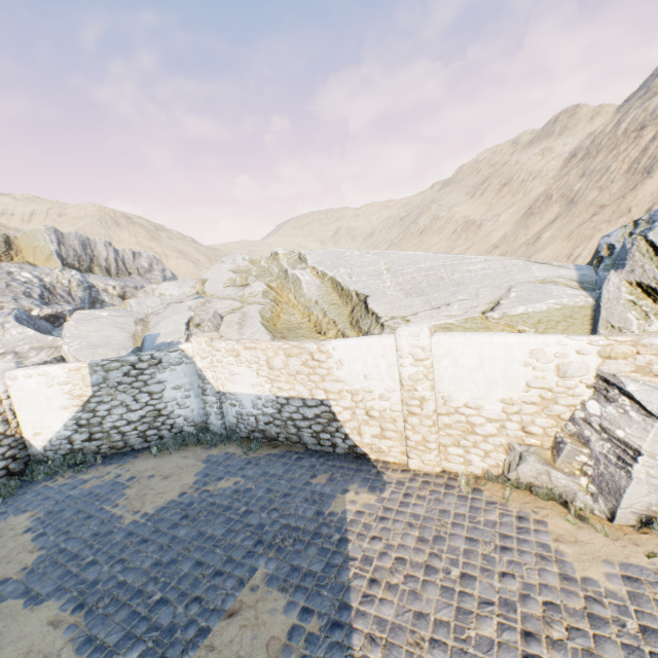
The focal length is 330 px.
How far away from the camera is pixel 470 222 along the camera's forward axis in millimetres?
62625

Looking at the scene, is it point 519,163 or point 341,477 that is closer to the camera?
point 341,477

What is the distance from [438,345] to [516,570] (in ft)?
12.3

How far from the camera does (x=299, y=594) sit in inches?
193

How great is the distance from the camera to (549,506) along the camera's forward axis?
5902 mm

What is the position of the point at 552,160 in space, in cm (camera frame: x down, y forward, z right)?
(-3334, 6525, 4435)

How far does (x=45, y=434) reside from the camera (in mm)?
9797

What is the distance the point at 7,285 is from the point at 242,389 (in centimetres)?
1770

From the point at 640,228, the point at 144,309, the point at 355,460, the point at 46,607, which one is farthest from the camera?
the point at 144,309

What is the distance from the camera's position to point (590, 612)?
164 inches

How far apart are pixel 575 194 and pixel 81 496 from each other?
58.5 meters

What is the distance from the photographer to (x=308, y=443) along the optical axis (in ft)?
29.2

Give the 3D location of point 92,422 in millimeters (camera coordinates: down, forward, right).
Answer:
(2819, 9969, -7181)

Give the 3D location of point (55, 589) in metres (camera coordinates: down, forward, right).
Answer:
(4.42, 5.58, -4.65)

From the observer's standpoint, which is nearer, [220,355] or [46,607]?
[46,607]

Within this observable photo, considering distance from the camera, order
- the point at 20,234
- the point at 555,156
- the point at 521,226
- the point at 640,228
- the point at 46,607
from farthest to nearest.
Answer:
the point at 555,156, the point at 521,226, the point at 20,234, the point at 640,228, the point at 46,607

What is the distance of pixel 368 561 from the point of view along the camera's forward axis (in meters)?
5.29

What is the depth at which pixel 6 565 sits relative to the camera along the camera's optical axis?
625 cm

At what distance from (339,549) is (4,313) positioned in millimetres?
18216

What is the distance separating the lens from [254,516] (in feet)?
21.8

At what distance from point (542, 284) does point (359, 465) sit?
23.2 ft

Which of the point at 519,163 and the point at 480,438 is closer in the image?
the point at 480,438

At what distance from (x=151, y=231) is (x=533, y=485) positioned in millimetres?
85759
